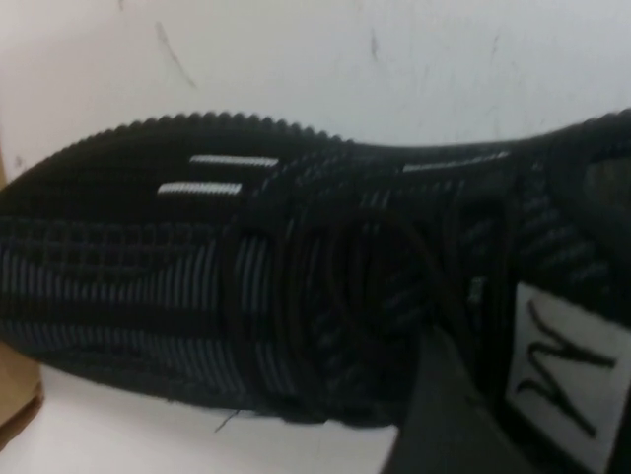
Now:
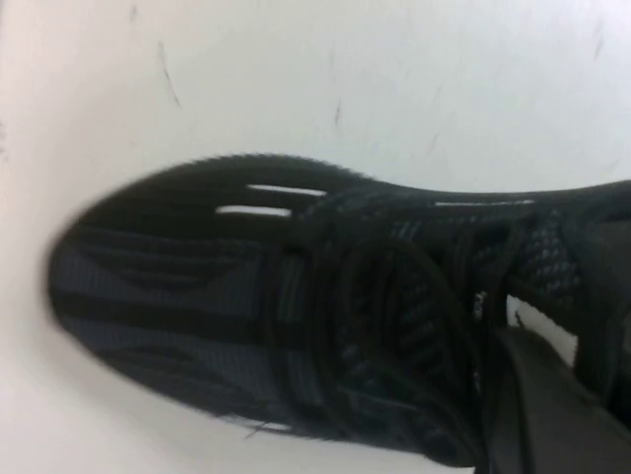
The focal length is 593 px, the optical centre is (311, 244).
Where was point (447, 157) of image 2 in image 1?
[520, 51]
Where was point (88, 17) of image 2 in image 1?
[70, 18]
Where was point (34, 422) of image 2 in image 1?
[152, 452]
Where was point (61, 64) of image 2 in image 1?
[60, 80]
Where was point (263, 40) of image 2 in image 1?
out of view
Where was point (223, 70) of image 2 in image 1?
[231, 31]
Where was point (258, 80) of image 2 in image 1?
[274, 29]
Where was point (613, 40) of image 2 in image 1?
out of view
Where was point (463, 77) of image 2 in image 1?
out of view
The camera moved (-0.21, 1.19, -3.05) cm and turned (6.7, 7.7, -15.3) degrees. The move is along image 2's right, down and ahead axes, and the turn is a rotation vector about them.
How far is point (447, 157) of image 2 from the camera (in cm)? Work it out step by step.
In image 1: (520, 51)
Lens distortion: small
With the camera's turn undone = (520, 51) rotated by (-6.7, -7.7, 15.3) degrees = (462, 178)
Parallax in y = 178 - 157 = 21 px
Pixels from centre = 178 - 244 = -66 px
Depth = (focal length · move down - pixels from centre · move ahead) / parallax = (593 · 1.19 - (-66) · (-3.05)) / 21 = (705.67 - 201.3) / 21 = 504.37 / 21 = 24.0 cm
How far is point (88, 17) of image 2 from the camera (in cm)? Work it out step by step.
In image 1: (70, 18)
Lens distortion: small
With the camera's turn undone = (70, 18) rotated by (-6.7, -7.7, 15.3) degrees = (47, 17)
Parallax in x = 47 - 88 = -41 px
Pixels from centre = 47 - 311 = -264 px
Depth = (focal length · move right - pixels from centre · move ahead) / parallax = (593 · (-0.21) - (-264) · (-3.05)) / (-41) = (-124.53 - 805.2) / (-41) = -929.73 / (-41) = 22.7 cm
